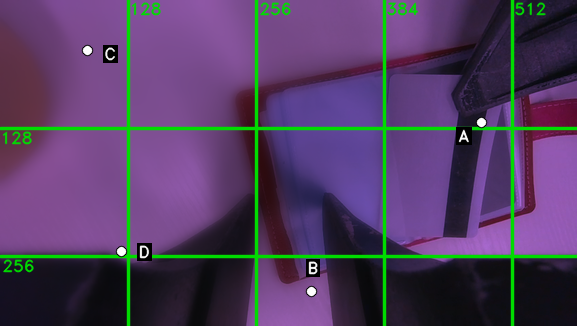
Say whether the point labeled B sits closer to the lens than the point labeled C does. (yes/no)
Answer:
no
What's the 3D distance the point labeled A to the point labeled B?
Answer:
Approximately 5.0 inches.
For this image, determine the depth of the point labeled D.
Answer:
That's 5.7 inches.
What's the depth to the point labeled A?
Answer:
Somewhere near 5.8 inches.
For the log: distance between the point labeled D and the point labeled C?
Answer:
~3.8 inches
